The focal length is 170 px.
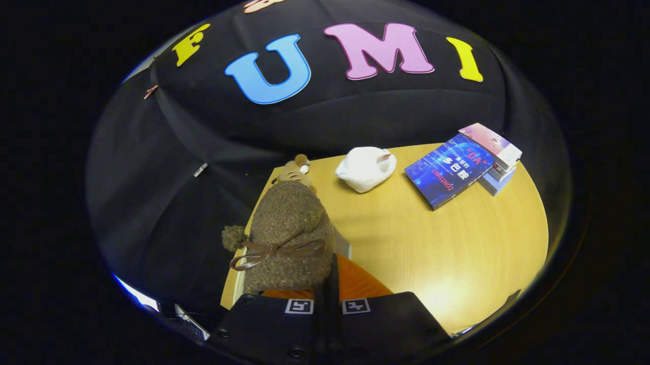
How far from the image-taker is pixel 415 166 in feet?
1.532

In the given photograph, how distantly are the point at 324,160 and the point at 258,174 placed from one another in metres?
0.450

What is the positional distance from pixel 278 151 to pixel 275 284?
780mm

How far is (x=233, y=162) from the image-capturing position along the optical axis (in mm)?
834

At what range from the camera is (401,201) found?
1.489 ft

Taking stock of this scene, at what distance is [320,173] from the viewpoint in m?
0.673

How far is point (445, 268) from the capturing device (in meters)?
0.275

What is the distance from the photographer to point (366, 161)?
457 millimetres

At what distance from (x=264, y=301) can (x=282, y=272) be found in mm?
38

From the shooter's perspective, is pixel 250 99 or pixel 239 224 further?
pixel 239 224

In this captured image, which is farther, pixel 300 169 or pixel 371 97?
pixel 300 169

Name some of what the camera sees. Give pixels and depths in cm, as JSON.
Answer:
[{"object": "blue book", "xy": [449, 170], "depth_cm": 38.6}, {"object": "desk", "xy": [447, 243], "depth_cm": 31.5}, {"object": "small plush toy", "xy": [296, 170], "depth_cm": 64.4}]

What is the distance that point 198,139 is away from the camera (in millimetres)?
673

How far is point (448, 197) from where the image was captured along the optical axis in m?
0.357

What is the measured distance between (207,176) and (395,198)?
970 mm

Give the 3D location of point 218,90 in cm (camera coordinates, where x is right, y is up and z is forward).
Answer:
(-49.1, 49.9, 48.4)

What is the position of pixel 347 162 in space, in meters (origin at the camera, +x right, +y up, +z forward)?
(0.052, 0.090, 0.485)

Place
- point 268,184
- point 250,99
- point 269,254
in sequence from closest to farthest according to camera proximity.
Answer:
point 269,254 < point 250,99 < point 268,184
